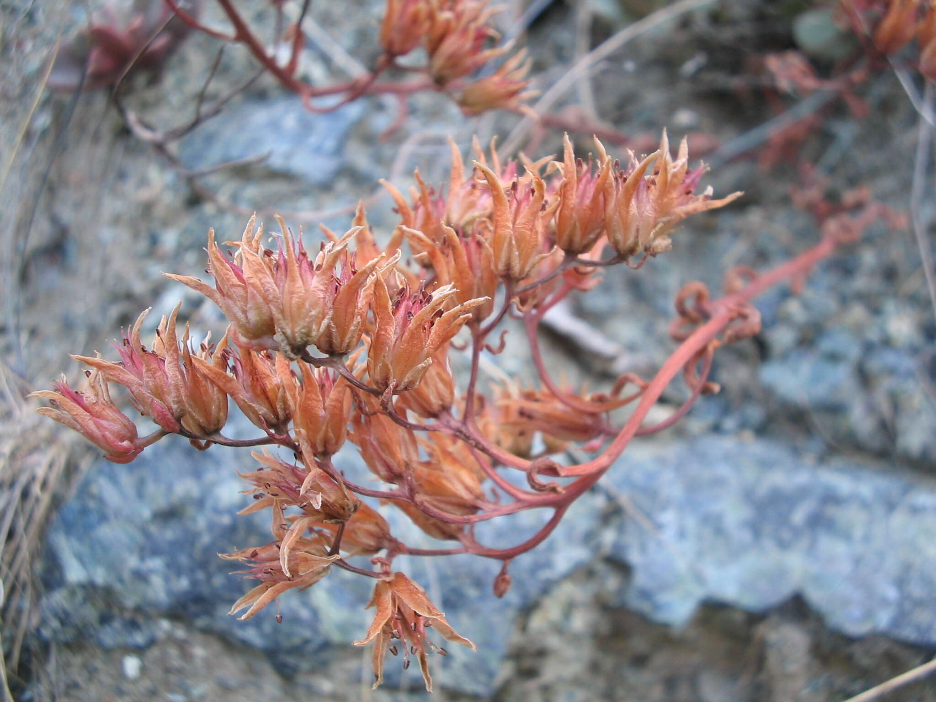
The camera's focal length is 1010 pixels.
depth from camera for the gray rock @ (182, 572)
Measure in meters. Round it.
0.17 meters

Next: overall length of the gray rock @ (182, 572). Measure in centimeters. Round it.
9 centimeters

